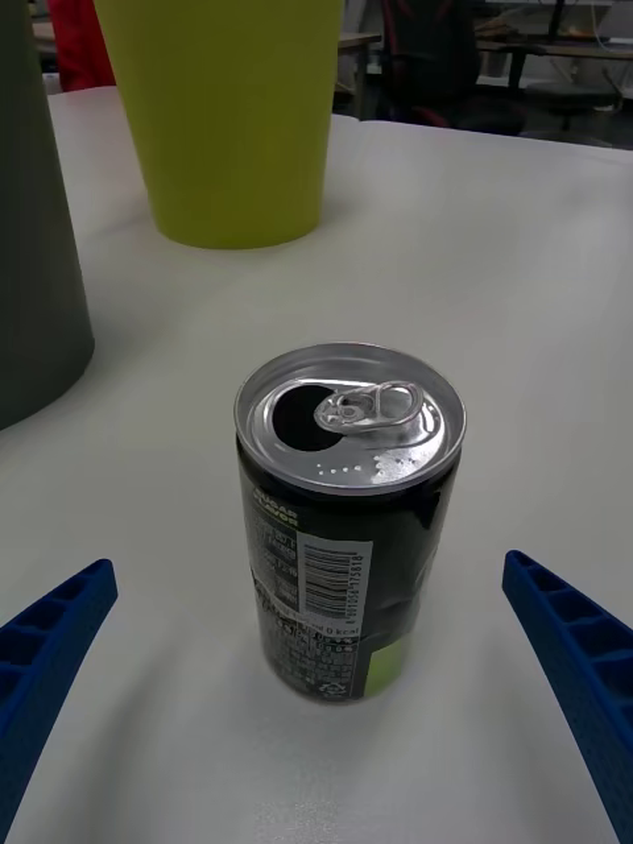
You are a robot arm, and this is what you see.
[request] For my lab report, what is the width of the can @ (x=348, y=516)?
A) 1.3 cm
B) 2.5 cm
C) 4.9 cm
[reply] C
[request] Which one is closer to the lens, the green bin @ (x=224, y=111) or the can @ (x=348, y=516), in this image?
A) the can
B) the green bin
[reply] A
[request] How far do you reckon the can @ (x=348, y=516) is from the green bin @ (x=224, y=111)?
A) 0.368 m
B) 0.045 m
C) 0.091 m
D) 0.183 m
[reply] A
